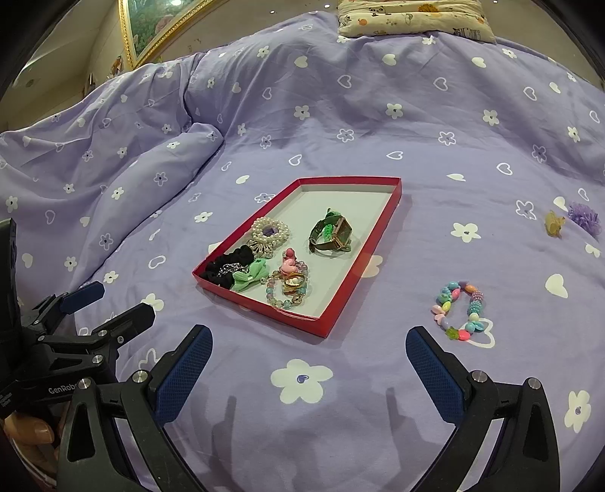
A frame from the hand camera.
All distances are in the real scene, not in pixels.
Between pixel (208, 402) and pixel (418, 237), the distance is 28.5 centimeters.
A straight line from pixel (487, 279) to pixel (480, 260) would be 2.8 centimeters long.
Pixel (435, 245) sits 25.0 centimeters from the camera.
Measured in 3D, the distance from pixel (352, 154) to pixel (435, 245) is 31.8 centimeters.
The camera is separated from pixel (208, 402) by 14.3 centimeters.
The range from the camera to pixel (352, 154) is 47.6 centimeters.
